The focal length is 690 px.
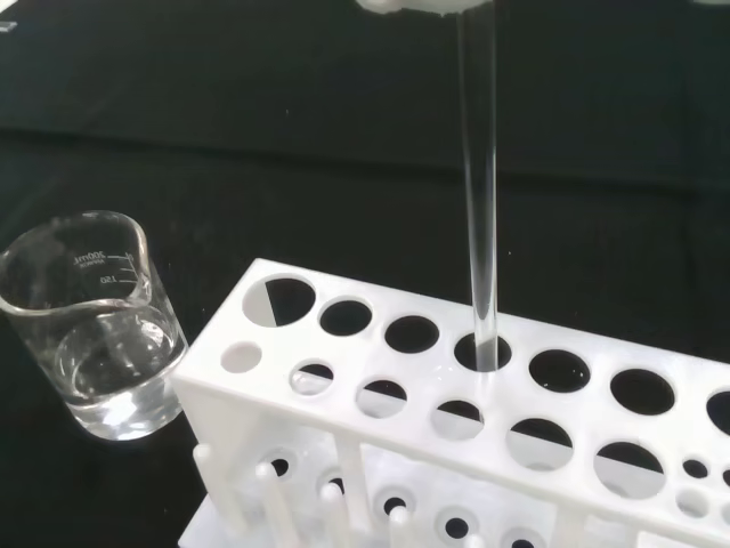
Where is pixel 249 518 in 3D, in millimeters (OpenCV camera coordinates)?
(-53, 108, 310)

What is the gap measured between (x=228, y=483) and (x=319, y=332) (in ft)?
0.24

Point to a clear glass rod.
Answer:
(479,194)

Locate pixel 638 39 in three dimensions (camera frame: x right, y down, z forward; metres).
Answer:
(0.234, -0.204, 0.609)

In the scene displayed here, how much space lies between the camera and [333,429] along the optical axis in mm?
250

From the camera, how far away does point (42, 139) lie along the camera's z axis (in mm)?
570

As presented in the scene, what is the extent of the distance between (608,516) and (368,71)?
46.8 centimetres

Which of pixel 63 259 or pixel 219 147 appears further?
pixel 219 147

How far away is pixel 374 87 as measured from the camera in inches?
23.17

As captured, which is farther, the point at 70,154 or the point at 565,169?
the point at 70,154

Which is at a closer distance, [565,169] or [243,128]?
[565,169]

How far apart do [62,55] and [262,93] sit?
227 mm

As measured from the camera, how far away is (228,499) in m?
0.29

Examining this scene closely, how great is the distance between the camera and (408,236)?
0.45m

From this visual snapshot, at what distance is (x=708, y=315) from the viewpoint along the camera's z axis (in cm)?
38.4

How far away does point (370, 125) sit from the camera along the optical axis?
1.796 ft

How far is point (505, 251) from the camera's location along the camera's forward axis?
0.43 m

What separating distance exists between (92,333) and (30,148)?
32.1 cm
